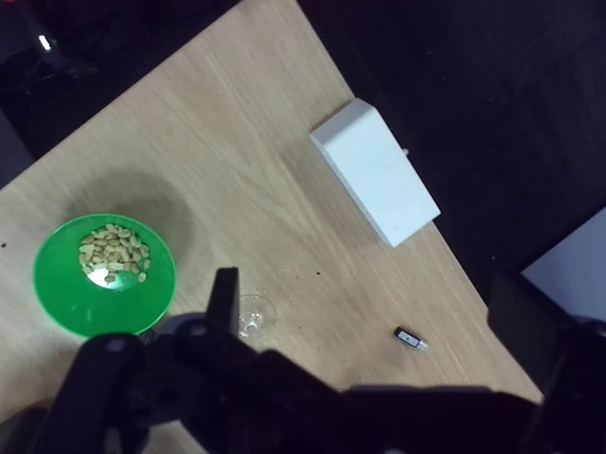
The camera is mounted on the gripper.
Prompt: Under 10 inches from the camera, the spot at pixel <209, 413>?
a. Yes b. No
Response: a

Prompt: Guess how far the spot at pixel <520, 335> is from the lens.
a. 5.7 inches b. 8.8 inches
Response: a

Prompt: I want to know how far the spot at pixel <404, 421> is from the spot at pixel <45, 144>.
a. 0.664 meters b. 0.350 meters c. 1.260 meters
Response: c

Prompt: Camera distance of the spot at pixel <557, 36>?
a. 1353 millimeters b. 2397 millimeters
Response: a

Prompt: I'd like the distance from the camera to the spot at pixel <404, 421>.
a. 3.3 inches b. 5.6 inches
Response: a

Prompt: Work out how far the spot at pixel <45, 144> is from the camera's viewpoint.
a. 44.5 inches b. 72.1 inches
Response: a

